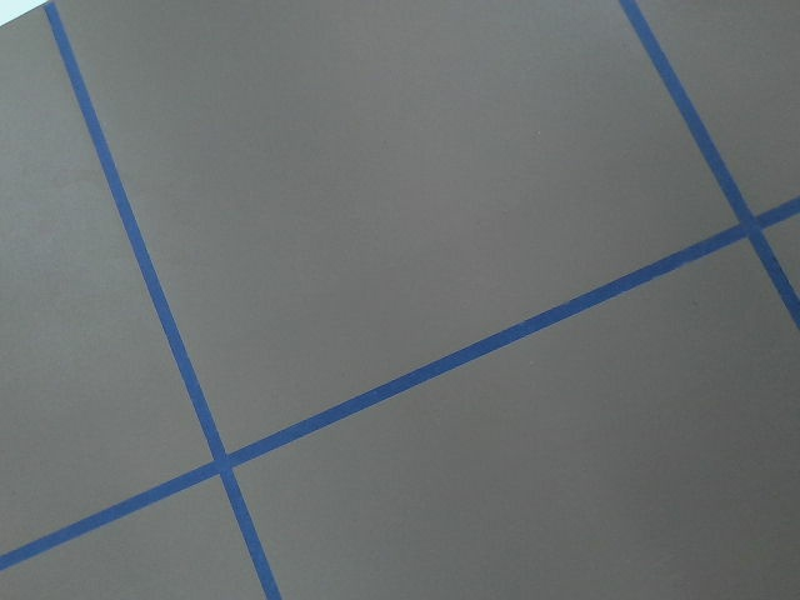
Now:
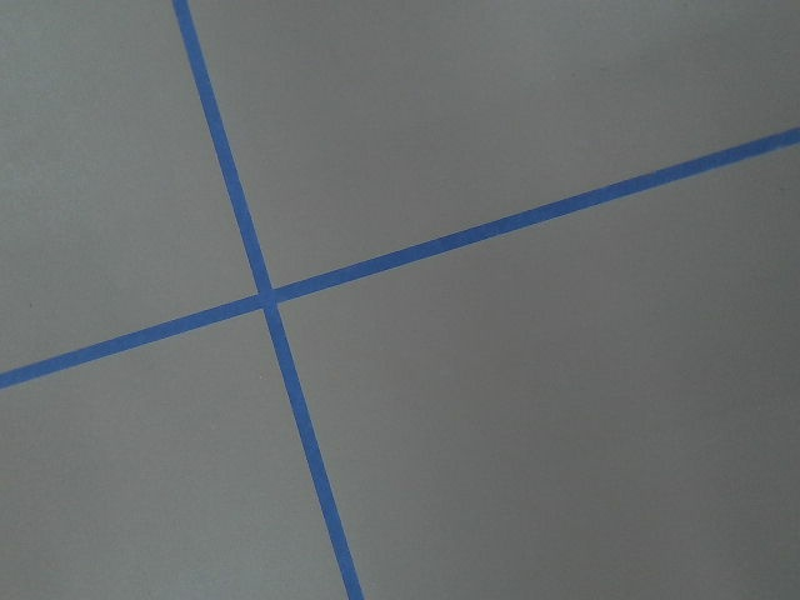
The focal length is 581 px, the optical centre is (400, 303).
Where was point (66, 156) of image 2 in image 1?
[34, 352]
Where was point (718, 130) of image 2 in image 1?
[624, 254]
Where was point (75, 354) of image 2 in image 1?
[54, 536]
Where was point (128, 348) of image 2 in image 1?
[100, 525]
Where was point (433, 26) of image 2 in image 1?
[346, 194]
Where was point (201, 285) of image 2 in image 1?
[162, 458]
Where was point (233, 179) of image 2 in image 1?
[182, 355]
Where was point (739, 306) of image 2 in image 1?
[672, 422]
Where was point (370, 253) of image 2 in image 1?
[313, 410]
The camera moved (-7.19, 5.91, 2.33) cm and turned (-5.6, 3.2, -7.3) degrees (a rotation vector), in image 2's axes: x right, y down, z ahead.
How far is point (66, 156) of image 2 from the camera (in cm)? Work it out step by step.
Same point in image 1: (34, 352)
Lens distortion: small
Without the rotation = (34, 352) rotated by (5.6, -3.2, 7.3) degrees = (-13, 245)
Disparity in y = 245 - 156 = 89 px
Pixels from centre = 245 - 303 = -58 px
Depth = (focal length * move down - pixels from centre * move ahead) / disparity = (581 * 5.91 - (-58) * 2.33) / 89 = (3433.71 - (-135.14)) / 89 = 3568.85 / 89 = 40.1 cm
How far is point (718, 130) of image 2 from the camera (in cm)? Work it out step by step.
Same point in image 1: (624, 254)
Lens distortion: small
Without the rotation = (624, 254) rotated by (5.6, -3.2, 7.3) degrees = (598, 225)
Disparity in x = 598 - 718 = -120 px
Pixels from centre = 598 - 400 = 198 px
Depth = (focal length * move right - pixels from centre * move ahead) / disparity = (581 * (-7.19) - 198 * 2.33) / (-120) = (-4177.39 - 461.34) / (-120) = -4638.73 / (-120) = 38.7 cm
